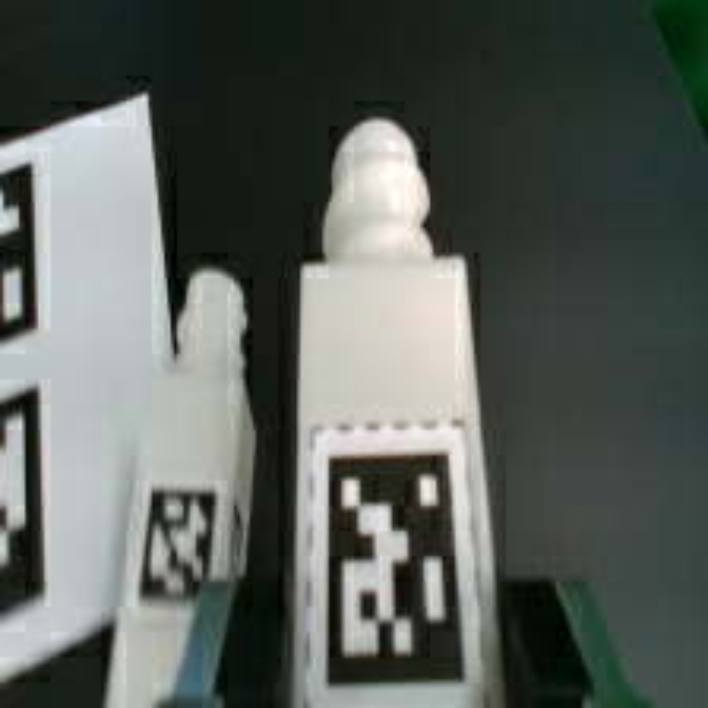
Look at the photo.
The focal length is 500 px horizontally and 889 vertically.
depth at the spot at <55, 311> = 20 centimetres
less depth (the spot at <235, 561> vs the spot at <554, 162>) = the spot at <235, 561>
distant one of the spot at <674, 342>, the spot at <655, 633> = the spot at <674, 342>
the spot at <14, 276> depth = 20 centimetres
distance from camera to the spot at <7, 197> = 21 centimetres
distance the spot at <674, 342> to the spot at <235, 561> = 18 centimetres
